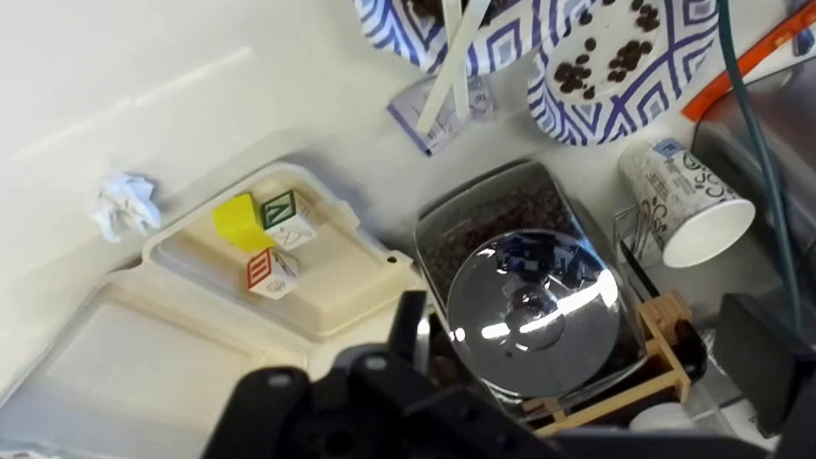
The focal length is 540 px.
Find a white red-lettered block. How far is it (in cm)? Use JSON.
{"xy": [273, 273], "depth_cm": 45.4}
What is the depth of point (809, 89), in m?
0.49
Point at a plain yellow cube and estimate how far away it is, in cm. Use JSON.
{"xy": [242, 222], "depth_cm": 41.6}
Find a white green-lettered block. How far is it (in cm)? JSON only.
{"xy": [289, 220], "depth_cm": 41.3}
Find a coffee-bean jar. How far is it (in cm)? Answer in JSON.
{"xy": [527, 296], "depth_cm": 42.5}
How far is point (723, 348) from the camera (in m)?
0.16
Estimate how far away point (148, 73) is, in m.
0.33
